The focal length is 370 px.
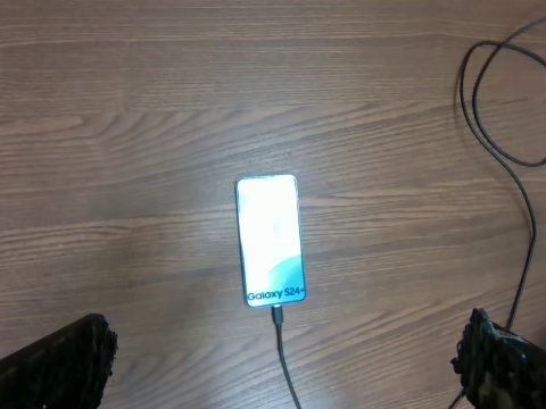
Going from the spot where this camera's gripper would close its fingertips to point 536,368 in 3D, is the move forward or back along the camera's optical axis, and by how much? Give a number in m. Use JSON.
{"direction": "back", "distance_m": 0.027}

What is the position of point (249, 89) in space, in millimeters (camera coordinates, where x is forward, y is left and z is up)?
(471, 29, 146)

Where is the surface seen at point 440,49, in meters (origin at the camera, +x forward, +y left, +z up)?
(0.529, -0.248, 0.229)

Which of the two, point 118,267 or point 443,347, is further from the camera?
point 443,347

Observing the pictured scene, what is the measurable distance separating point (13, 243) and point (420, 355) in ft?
1.679

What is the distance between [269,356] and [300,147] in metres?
0.264

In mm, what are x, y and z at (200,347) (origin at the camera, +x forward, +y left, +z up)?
(438, 84, -168)

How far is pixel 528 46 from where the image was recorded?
0.560 metres

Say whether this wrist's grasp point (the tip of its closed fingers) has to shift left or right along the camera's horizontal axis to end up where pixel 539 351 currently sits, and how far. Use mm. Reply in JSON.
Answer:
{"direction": "right", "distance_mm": 49}

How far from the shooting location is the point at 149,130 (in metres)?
0.445

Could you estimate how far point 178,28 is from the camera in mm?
460

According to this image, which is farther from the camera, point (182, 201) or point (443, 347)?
point (443, 347)

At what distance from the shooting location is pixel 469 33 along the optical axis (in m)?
0.541

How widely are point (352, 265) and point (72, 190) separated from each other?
0.346m

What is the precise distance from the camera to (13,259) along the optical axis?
410 millimetres

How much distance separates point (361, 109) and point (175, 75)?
0.243 metres

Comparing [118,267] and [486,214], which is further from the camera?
[486,214]

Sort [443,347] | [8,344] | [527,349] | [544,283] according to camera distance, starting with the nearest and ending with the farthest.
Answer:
[527,349], [8,344], [443,347], [544,283]

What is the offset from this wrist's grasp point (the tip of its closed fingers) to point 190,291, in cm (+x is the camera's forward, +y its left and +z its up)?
(34.5, 10.0, -6.8)

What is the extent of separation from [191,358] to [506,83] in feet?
1.950

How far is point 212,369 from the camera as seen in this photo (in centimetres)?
43.8

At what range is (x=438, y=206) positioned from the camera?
50.9 cm

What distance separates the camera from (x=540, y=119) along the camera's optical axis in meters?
0.554

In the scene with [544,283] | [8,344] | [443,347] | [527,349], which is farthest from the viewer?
[544,283]

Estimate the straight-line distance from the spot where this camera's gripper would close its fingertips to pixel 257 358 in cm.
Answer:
38.6

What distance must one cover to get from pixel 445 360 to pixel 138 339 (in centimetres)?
40.0

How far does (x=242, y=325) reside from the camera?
0.448 m
